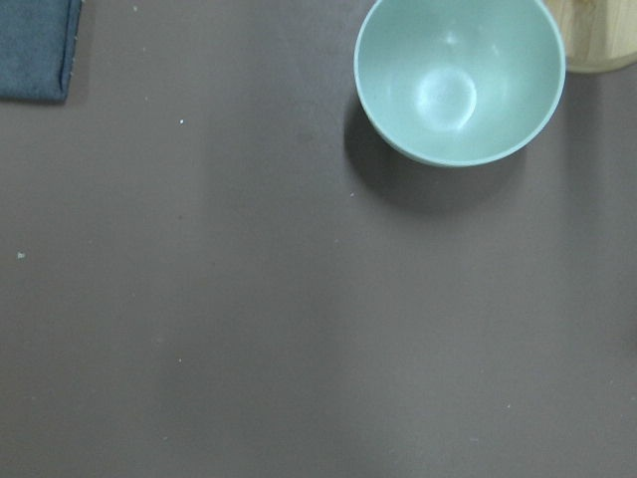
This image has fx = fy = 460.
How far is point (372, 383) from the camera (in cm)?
33.5
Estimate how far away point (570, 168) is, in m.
0.342
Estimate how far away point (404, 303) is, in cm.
33.9
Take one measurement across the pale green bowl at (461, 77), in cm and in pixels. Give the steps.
Actual size: about 13.1 cm
Edges: (356, 83), (562, 83)
Size in pixels = 562 - 356 = 206 px
